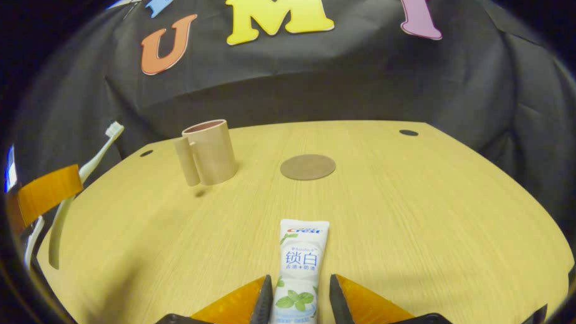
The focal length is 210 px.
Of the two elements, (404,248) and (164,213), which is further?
(164,213)

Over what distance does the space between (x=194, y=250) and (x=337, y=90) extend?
23.47 inches

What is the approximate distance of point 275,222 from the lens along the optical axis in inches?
8.72

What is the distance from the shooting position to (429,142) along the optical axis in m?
0.419

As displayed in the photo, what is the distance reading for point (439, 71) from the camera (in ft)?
1.457

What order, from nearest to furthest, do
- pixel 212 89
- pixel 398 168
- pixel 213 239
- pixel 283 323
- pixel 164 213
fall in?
1. pixel 283 323
2. pixel 213 239
3. pixel 164 213
4. pixel 398 168
5. pixel 212 89

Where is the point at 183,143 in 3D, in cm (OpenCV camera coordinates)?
(-15.0, -3.4, 25.9)

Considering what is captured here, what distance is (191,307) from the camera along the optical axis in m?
0.117

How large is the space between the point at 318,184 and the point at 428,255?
0.186 m

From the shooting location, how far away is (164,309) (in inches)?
4.36

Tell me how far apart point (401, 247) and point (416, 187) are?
0.135 m

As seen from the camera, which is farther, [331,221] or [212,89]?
[212,89]

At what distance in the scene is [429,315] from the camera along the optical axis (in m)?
0.048

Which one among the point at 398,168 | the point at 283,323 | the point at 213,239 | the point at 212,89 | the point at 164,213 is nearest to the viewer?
the point at 283,323

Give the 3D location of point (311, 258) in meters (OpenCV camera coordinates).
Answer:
(0.018, 0.088, 0.145)

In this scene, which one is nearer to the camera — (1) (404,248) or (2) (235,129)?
(1) (404,248)

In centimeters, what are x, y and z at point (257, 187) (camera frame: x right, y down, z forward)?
(-4.7, 4.2, 30.2)

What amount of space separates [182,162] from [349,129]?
1.412 feet

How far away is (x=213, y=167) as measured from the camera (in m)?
0.318

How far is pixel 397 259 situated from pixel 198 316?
172 mm

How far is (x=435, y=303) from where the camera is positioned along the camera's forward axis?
8.8 centimetres

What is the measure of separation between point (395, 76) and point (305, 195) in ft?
1.741

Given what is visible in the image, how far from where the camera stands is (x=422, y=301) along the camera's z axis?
9.6cm
